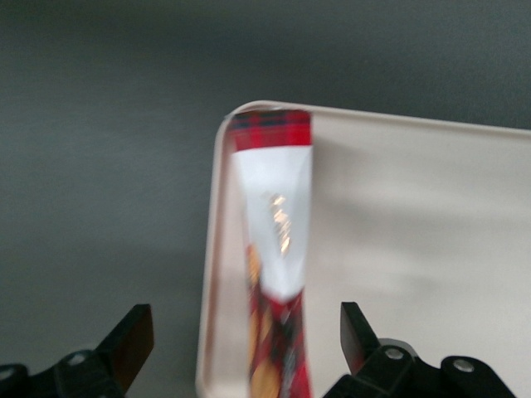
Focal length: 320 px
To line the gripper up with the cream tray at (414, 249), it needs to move 133 millimetres to the right.
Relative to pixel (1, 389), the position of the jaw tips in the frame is higher.
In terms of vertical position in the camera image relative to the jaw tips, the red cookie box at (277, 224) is further up.
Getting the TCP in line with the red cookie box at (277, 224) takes 17 millimetres to the right and 42 millimetres up.
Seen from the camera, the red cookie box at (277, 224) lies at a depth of 161 millimetres.
